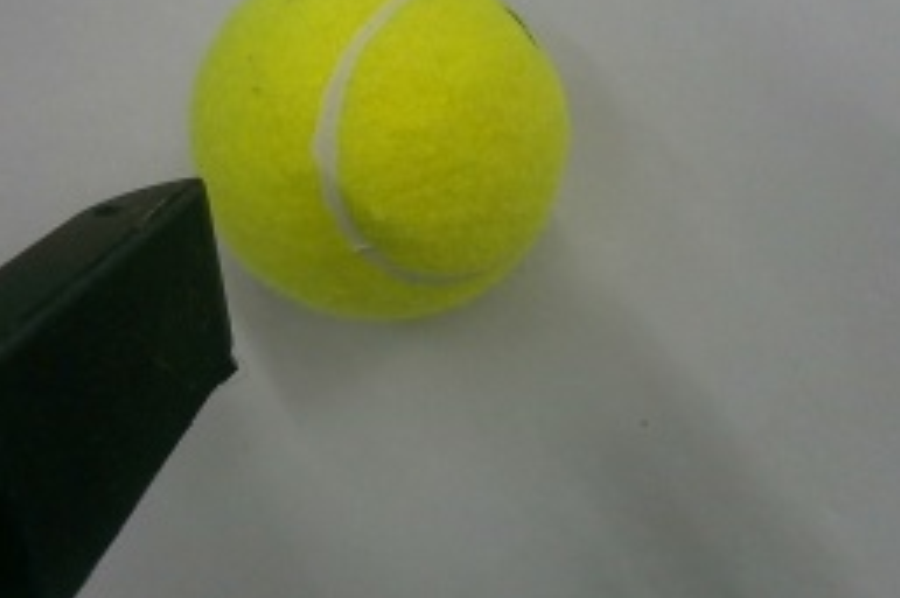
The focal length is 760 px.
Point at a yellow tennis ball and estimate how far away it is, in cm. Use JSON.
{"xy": [379, 106], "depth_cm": 11.1}
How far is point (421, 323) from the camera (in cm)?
16.1
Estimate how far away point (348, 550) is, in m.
0.14
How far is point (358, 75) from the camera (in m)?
0.11
